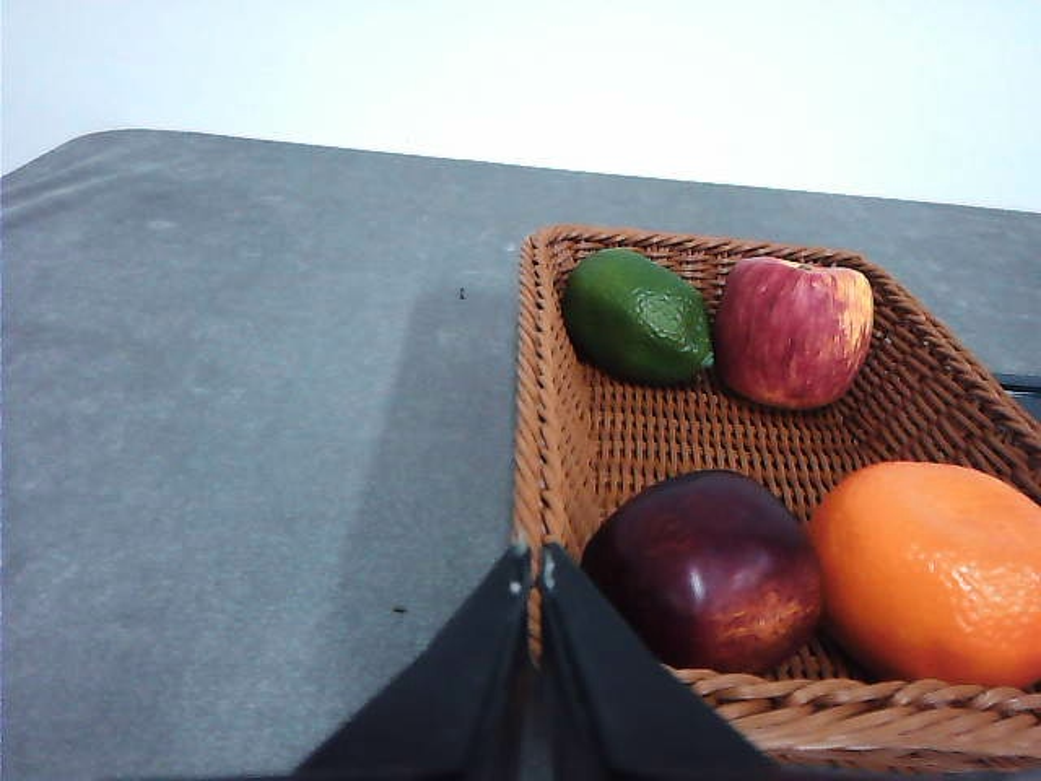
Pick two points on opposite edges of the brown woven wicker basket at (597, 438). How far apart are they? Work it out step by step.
Real size ≈ 19.9 cm
Edges: (517, 390), (1011, 401)
Size in the image = √((1011 − 517)² + (401 − 390)²) = 494 px
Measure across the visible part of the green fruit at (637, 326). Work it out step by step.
Real size ≈ 6.4 cm
Edges: (637, 253), (637, 381)
Size in the image = 381 − 253 = 128 px
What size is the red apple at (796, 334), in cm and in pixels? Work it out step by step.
Real size ≈ 6.9 cm
Edges: (714, 323), (868, 345)
Size in the image = √((868 − 714)² + (345 − 323)²) = 156 px
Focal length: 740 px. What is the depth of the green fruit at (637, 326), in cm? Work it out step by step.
Distance from the camera = focal length × real size / size in the image = 740 × 6.4 / 128 = 37.0 cm
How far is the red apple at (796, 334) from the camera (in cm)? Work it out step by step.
Distance from the camera = focal length × real size / size in the image = 740 × 6.9 / 156 = 32.7 cm
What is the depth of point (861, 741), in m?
0.162
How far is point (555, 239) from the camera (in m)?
0.392
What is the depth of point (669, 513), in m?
0.209
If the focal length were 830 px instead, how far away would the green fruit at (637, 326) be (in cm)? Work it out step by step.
Distance from the camera = focal length × real size / size in the image = 830 × 6.4 / 128 = 41.5 cm
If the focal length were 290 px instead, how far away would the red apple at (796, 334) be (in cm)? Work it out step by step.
Distance from the camera = focal length × real size / size in the image = 290 × 6.9 / 156 = 12.8 cm
